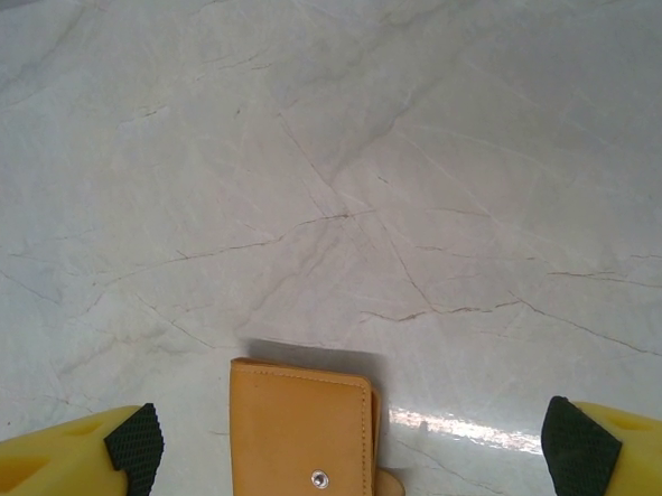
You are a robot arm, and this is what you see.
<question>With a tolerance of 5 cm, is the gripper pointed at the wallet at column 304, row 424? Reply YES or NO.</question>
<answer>NO</answer>
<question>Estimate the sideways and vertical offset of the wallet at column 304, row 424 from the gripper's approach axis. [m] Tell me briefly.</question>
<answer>Shift 0.021 m left and 0.087 m down.</answer>
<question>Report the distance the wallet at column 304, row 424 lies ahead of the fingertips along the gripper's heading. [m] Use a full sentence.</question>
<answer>The forward distance from the fingertips along the gripper's axis to the wallet at column 304, row 424 is 0.082 m.</answer>
